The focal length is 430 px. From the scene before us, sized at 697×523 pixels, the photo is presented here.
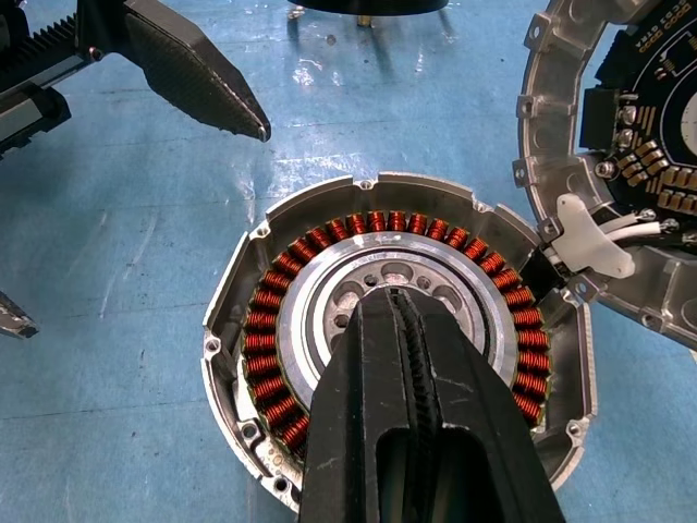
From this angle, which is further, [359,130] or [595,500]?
[359,130]

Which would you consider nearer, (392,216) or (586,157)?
(586,157)

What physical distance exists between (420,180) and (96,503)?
0.425ft

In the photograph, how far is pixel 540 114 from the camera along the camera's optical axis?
111 mm

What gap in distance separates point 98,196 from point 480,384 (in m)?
0.17

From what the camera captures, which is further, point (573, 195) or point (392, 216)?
point (392, 216)

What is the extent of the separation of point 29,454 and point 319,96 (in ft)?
0.57

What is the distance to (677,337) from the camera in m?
0.09

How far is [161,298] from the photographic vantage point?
0.15 m

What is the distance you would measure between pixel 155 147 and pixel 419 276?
134mm

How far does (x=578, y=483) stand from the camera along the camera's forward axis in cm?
12.0

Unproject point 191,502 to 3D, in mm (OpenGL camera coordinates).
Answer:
(-42, -65, -117)

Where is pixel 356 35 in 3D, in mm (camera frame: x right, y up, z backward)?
(7, 121, -227)

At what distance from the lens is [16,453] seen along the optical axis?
12.3cm

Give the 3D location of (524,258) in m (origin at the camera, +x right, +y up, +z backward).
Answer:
(0.052, 0.001, -0.124)

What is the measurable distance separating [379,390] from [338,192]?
0.08 m

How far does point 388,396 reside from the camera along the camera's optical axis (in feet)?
0.21

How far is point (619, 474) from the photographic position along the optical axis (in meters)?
0.12

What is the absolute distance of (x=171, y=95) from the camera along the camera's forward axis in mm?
137

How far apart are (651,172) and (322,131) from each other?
0.422ft

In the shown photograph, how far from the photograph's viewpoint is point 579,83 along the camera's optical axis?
0.333 feet

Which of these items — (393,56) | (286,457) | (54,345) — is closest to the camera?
(286,457)

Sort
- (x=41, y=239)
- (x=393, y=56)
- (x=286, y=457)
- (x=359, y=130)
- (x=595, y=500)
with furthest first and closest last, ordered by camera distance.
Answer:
(x=393, y=56)
(x=359, y=130)
(x=41, y=239)
(x=595, y=500)
(x=286, y=457)
